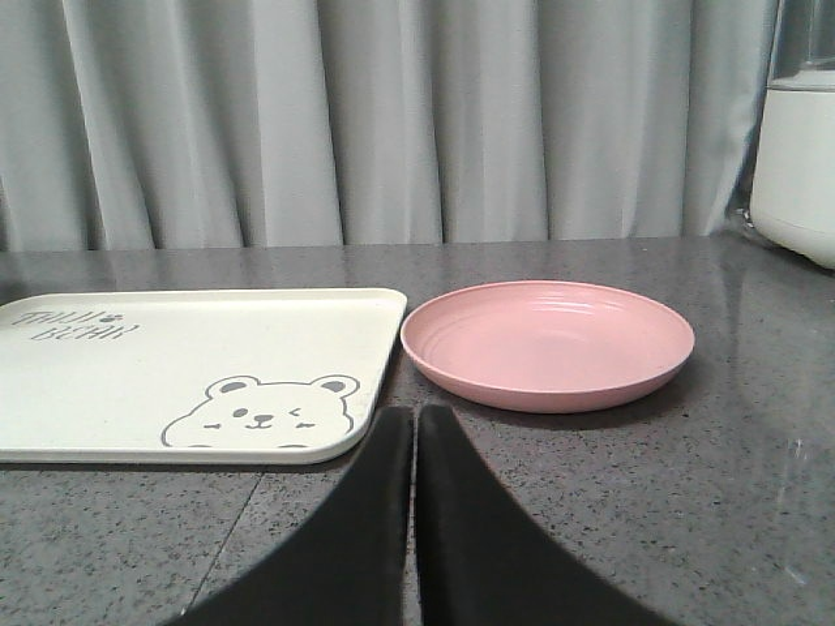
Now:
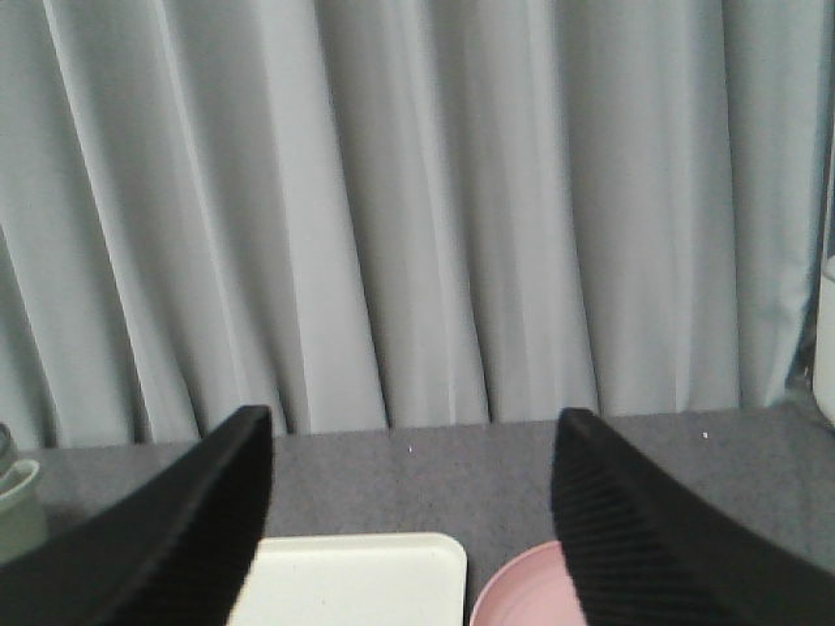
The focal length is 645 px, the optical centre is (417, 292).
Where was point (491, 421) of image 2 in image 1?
[444, 242]
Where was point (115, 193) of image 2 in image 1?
out of view
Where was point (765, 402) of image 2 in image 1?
[704, 232]
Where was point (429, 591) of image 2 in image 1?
[370, 319]
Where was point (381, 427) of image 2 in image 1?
[336, 243]
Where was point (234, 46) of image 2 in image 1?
out of view
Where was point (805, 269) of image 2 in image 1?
[753, 96]
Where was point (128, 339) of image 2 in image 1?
[86, 142]
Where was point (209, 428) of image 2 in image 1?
[164, 240]
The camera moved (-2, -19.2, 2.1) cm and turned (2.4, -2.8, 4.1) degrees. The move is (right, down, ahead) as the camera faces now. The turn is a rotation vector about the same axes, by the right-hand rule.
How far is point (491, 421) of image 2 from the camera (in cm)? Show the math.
In image 1: (444, 242)
Lens distortion: small
With the camera's turn undone = (444, 242) rotated by (-2.4, 2.8, -4.1) degrees = (473, 266)
Parallax in y = 266 − 421 = -155 px
Pixels from centre = 266 − 292 = -26 px
Depth = (focal length × move down − pixels from centre × move ahead) ÷ parallax = (645 × (-19.2) − (-26) × 2.1) ÷ (-155) = (-12384 − (-54.6)) ÷ (-155) = -12329.4 ÷ (-155) = 79.5 cm
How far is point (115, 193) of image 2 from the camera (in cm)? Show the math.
In image 1: out of view, so can't triangulate
Depth by eye ≈ 75.7 cm
